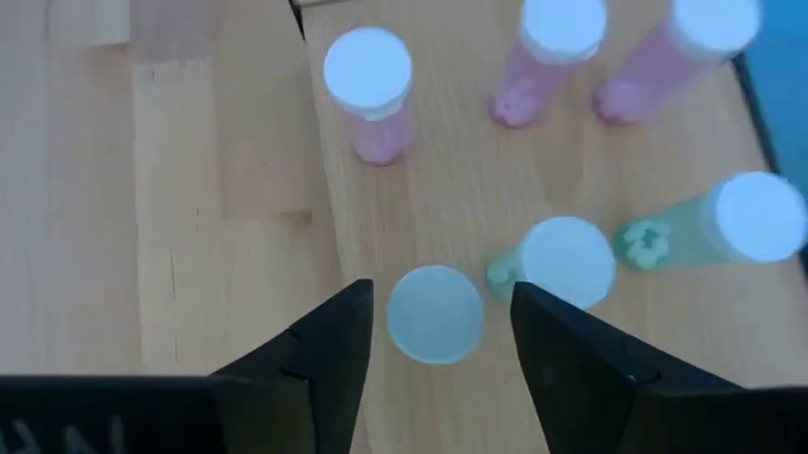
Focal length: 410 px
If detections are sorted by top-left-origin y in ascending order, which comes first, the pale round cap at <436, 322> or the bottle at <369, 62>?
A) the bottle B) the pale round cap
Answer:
A
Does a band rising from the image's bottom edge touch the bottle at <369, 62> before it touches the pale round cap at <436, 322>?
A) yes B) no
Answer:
B
